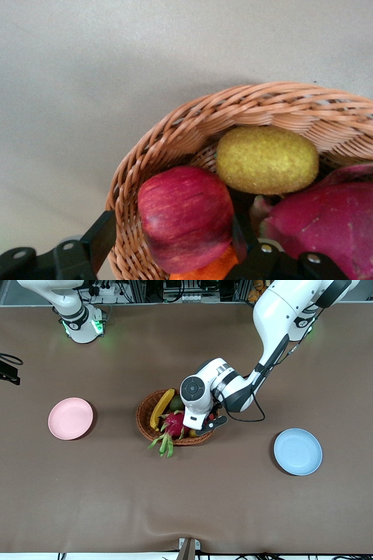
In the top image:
Q: How wide should I open the fingers to get around the small red streaked apple located at [185, 217]? (Unit: cm)
A: 6.0 cm
Q: Give me the depth of the small red streaked apple located at [185, 217]. (Unit: cm)
A: 13.6 cm
